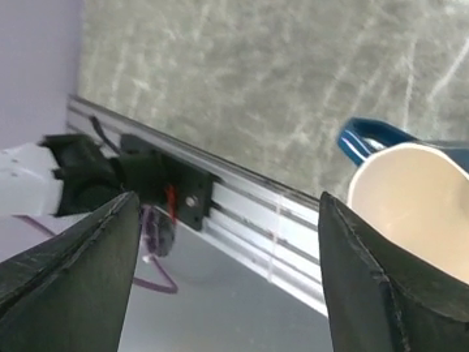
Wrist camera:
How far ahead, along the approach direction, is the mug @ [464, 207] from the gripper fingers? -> 11.1 cm.
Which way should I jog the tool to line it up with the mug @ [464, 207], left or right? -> Right.
